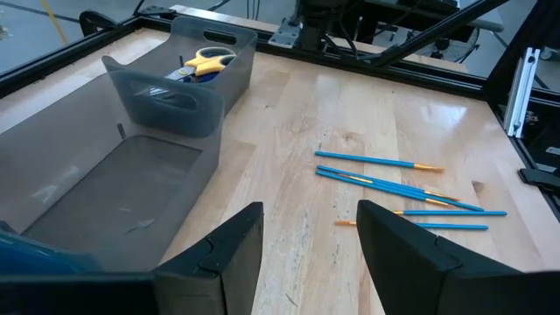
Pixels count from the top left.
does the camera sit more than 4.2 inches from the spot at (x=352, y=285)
Yes.
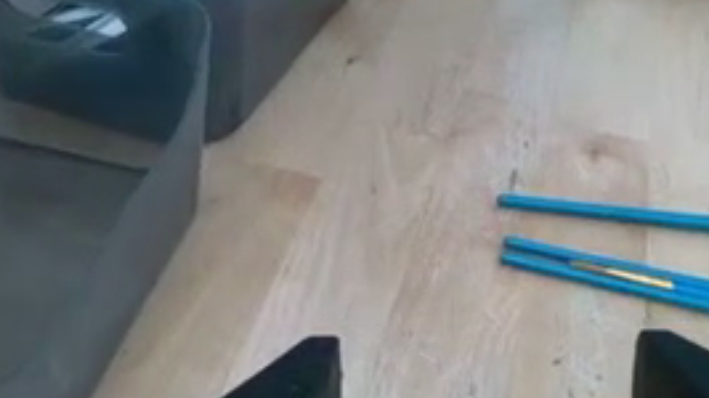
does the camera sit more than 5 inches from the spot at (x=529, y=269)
Yes.
